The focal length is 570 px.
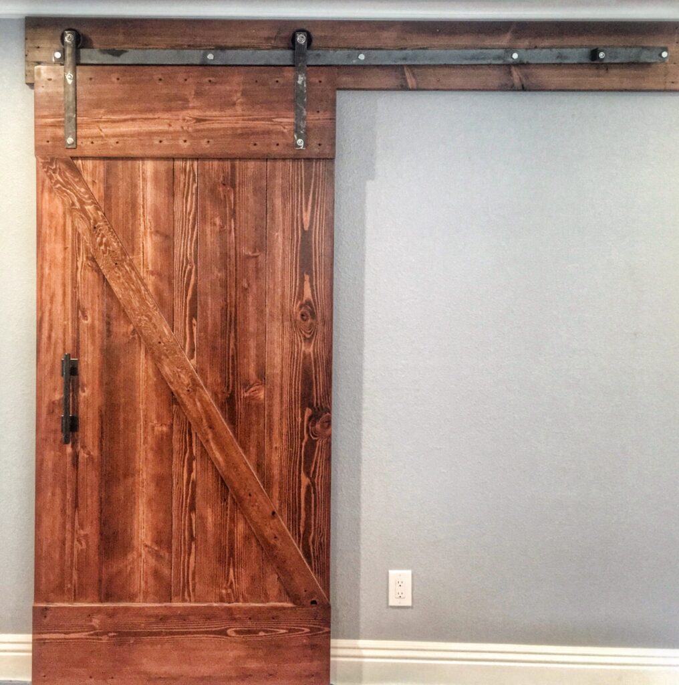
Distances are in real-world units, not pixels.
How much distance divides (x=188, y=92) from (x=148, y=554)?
151 centimetres

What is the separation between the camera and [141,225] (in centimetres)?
186

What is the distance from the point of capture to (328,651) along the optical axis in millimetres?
1890

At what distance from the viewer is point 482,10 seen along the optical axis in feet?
6.05

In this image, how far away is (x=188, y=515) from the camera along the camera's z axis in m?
1.89

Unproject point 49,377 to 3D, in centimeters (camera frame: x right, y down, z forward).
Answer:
(-95, 12, 188)

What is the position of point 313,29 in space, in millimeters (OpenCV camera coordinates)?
(-86, -1020, 1868)

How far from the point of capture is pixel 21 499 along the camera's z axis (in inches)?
77.0

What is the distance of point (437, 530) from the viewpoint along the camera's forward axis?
1.95 metres

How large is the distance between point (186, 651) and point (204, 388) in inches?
34.0

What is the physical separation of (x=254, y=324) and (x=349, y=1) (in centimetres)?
108

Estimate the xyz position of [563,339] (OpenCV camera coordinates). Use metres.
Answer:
(0.76, -0.01, 1.93)

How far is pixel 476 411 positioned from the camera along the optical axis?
6.36ft

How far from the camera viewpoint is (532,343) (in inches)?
76.1

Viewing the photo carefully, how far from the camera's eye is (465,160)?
6.29 feet

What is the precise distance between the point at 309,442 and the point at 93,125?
1.25 meters

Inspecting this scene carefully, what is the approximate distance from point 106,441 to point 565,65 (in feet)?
6.41

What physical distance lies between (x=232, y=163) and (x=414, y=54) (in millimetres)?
693
